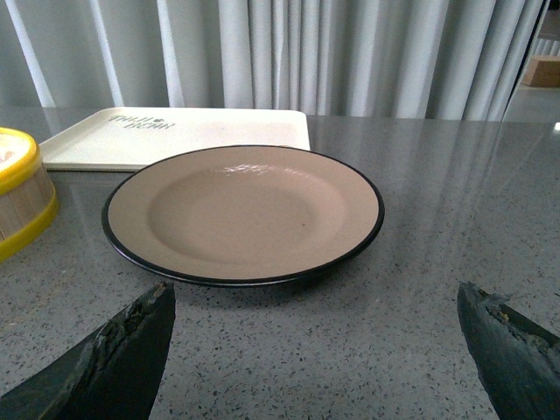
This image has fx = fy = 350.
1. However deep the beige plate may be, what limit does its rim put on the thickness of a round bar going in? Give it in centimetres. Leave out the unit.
20
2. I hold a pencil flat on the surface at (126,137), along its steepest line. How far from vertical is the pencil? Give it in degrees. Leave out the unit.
89
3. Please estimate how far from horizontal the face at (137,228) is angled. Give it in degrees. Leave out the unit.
26
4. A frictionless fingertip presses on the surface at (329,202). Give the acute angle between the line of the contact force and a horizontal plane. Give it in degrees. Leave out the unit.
57
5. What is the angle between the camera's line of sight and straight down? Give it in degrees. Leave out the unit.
60
